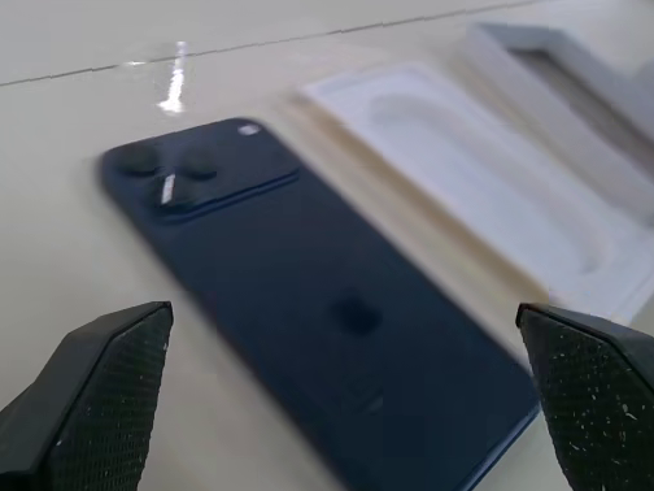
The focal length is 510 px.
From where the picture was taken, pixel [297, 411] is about 13.4 cm away.
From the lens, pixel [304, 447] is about 13.6 cm away.
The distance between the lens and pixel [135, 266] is 16.8 cm.
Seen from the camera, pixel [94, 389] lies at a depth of 6.4 cm.
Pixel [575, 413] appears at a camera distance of 8.4 cm.
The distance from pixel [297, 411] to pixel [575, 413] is 7.2 cm.
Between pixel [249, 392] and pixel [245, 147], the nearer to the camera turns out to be pixel [249, 392].
